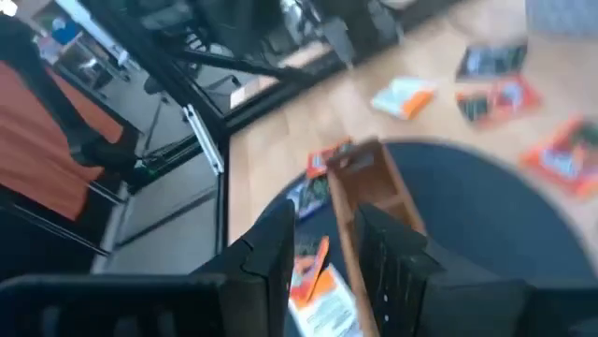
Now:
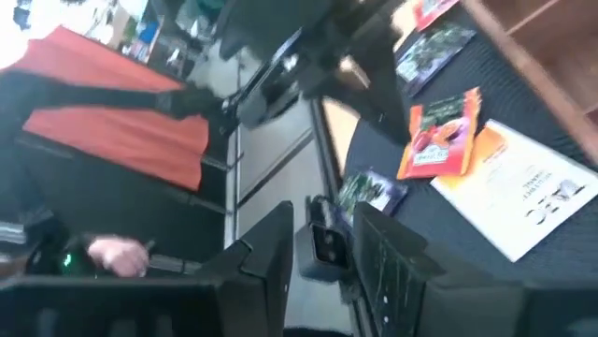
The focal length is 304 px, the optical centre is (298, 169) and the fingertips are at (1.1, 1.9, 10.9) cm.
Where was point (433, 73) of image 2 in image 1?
[307, 213]
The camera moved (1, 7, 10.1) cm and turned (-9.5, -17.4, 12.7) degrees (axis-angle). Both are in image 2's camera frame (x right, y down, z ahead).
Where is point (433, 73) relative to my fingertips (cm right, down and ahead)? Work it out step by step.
Same point in image 1: (307, 213)
Lens distortion: small
Without the rotation = (307, 213) rotated by (9.5, 17.4, -12.7) degrees = (407, 150)
Parallax in y = 150 - 73 = 77 px
Pixels from centre = 150 - 169 = -19 px
Depth = (focal length × move down - pixels from centre × move ahead) / parallax = (304 × 7 - (-19) × 10.1) / 77 = (2128 - (-191.9)) / 77 = 2319.9 / 77 = 30.1 cm
Right of the camera = (x - centre x) × depth / focal length = (433 - 298) × 30.1 / 304 = 13.4 cm
Down from the camera = (y - centre y) × depth / focal length = (73 - 169) × 30.1 / 304 = -9.5 cm
From the fingertips = (right, down, depth) - fingertips = (13.4, -9.5, 30.1) - (1.1, 1.9, 10.9) = (12.3, -11.4, 19.2) cm
Between the fingers? no
